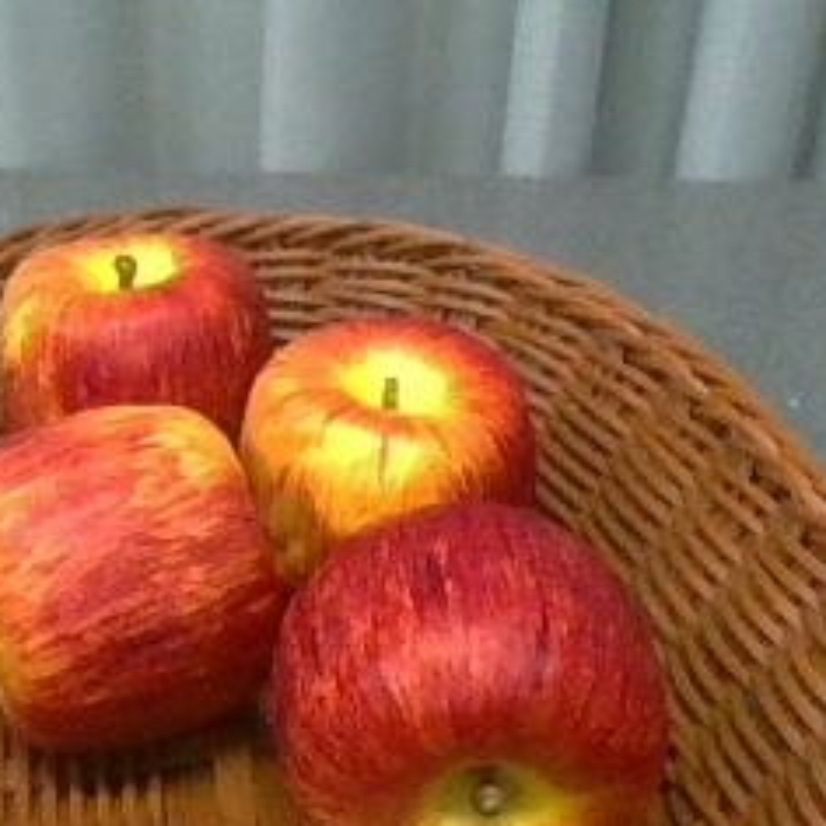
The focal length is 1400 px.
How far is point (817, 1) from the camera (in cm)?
60.4
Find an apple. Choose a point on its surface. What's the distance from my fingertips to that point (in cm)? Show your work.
Where the fingertips would meet: pixel (376, 706), depth ≈ 10.2 cm
Apple: pixel (470, 698), depth ≈ 22.1 cm
Ahead = object depth - fingertip depth = 22.1 - 10.2 = 11.9 cm
Right of the fingertips ≈ 2.5 cm
Down from the fingertips ≈ 2.4 cm
Total distance = √(ahead² + right² + down²) = √(11.9² + 2.5² + 2.4²) = 12.4 cm
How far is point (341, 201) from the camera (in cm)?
61.5
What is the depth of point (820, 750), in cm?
25.3
